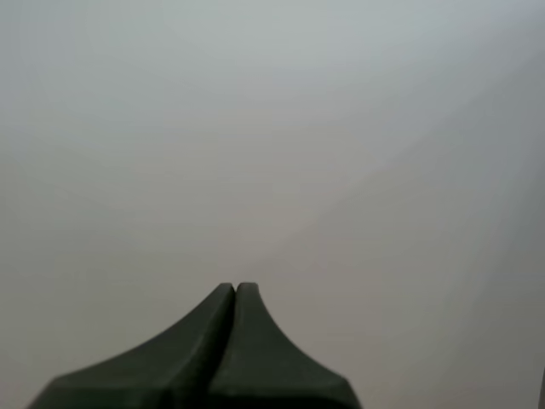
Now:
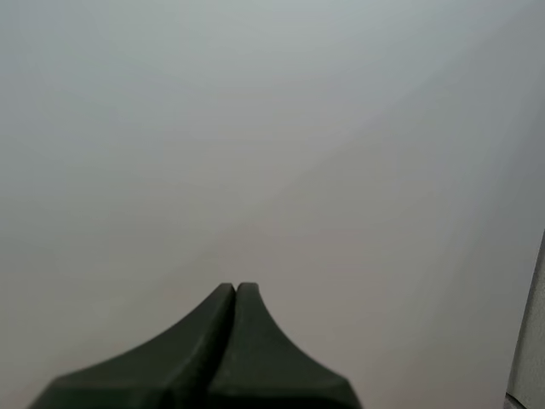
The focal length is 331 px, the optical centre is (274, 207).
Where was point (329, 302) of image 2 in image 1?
[343, 344]
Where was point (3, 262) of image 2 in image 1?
[30, 301]
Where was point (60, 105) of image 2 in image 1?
[89, 156]
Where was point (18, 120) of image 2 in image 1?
[51, 170]
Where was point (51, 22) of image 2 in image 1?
[86, 84]
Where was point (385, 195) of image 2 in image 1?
[397, 238]
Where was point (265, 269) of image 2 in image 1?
[279, 310]
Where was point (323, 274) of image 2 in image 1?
[337, 316]
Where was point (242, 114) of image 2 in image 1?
[258, 163]
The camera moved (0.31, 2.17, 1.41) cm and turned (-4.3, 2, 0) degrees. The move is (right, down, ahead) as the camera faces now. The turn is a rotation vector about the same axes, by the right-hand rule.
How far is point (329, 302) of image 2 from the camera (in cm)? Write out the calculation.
Same point in image 1: (343, 344)
Lens distortion: small
With the camera's turn undone = (343, 344) rotated by (4.3, -2, 0) degrees = (329, 315)
Disparity in y = 315 - 302 = 13 px
Pixels from centre = 315 - 207 = 108 px
Depth = (focal length · move down - pixels from centre · move ahead) / disparity = (331 · 2.17 - 108 · 1.41) / 13 = (718.27 - 152.28) / 13 = 565.99 / 13 = 43.5 cm
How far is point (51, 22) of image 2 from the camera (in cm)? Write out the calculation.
Same point in image 1: (86, 84)
Lens distortion: small
With the camera's turn undone = (86, 84) rotated by (4.3, -2, 0) degrees = (64, 52)
Disparity in y = 52 - 22 = 30 px
Pixels from centre = 52 - 207 = -155 px
Depth = (focal length · move down - pixels from centre · move ahead) / disparity = (331 · 2.17 - (-155) · 1.41) / 30 = (718.27 - (-218.55)) / 30 = 936.82 / 30 = 31.2 cm
